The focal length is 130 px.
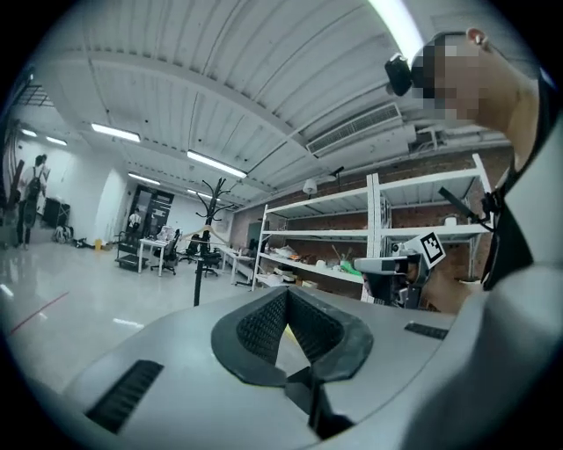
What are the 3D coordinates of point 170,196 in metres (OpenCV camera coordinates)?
(-5.064, -1.252, 4.898)

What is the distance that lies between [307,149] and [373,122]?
100.3 cm

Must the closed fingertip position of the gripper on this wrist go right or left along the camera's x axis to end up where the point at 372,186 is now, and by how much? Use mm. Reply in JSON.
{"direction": "right", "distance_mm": 847}

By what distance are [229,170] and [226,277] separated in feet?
10.04

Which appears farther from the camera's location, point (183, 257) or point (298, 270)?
point (183, 257)

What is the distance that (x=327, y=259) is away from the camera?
2041 mm

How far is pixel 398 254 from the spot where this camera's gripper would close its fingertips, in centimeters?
29.5

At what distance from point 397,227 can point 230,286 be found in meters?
3.59

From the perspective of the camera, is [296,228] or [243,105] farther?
[296,228]

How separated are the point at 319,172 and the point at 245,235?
335.3 centimetres

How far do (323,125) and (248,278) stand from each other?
3.90 meters

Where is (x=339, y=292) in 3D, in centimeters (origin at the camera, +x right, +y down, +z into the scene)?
(82.0, 97.6, 169.1)

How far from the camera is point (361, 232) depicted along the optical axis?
3.646 feet

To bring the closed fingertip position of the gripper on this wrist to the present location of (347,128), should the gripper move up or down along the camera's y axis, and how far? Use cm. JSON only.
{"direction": "up", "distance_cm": 119.6}

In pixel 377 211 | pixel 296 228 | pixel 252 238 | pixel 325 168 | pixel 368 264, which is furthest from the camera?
pixel 252 238

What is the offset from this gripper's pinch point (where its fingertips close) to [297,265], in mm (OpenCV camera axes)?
(188, 486, 1548)

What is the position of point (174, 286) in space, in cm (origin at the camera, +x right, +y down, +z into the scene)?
(-221.8, 129.9, 214.3)

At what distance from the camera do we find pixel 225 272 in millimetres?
4184

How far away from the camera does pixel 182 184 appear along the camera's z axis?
4044 millimetres

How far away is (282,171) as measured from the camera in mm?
2959

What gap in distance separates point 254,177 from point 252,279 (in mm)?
2816

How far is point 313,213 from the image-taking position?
7.484 ft

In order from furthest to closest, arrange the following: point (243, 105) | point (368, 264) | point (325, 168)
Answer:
point (325, 168)
point (243, 105)
point (368, 264)

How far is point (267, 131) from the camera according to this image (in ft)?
5.98

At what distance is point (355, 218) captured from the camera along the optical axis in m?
1.82

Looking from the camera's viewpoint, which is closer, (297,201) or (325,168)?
(325,168)

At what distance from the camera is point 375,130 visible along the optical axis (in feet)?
4.00
